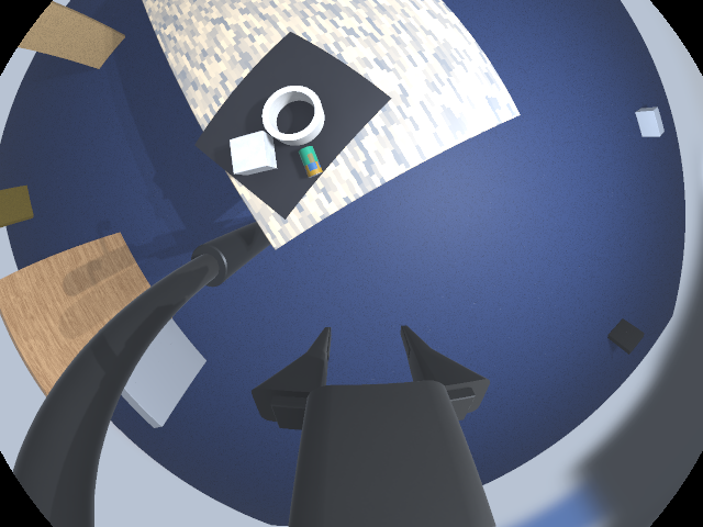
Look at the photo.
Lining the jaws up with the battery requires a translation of 7.4cm left and 12.2cm up.
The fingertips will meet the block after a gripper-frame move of 16.1cm left, 13.9cm up and 25.2cm forward.
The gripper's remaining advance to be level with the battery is 28.5cm.
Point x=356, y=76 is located 43.0cm from the end effector's fingertips.
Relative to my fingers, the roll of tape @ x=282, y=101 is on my left.
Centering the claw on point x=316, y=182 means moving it 6.7cm left and 8.7cm up.
